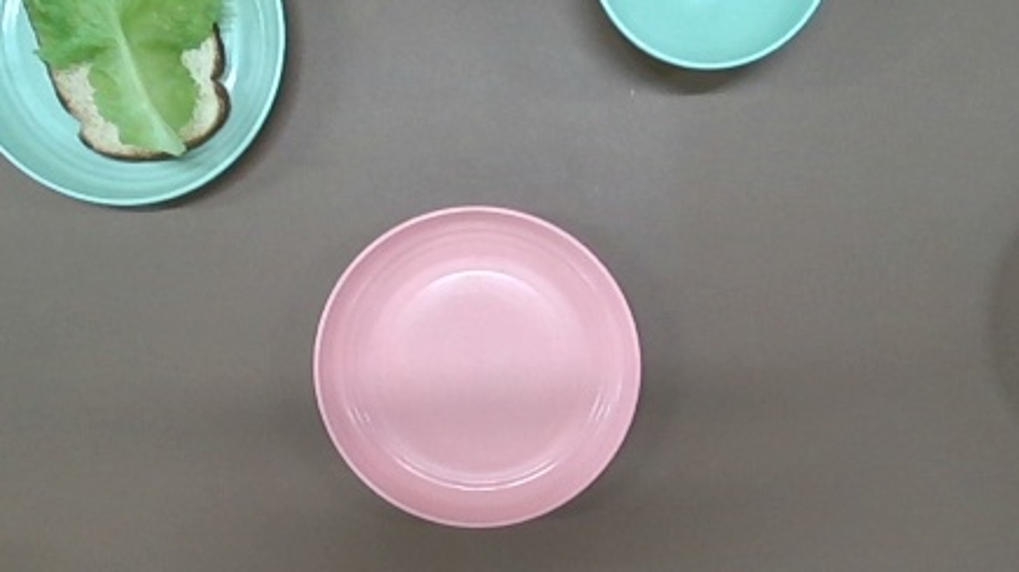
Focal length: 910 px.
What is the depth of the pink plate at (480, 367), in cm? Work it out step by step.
True size: about 20.0 cm
Edges: (331, 294), (623, 440)
Apparent size = sqrt((623 - 331)^2 + (440 - 294)^2) = 326 px
Depth = focal length * true size / apparent size = 910 * 20.0 / 326 = 55.8 cm
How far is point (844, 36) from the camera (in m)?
0.540
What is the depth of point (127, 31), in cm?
51.2
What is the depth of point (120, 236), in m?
0.568
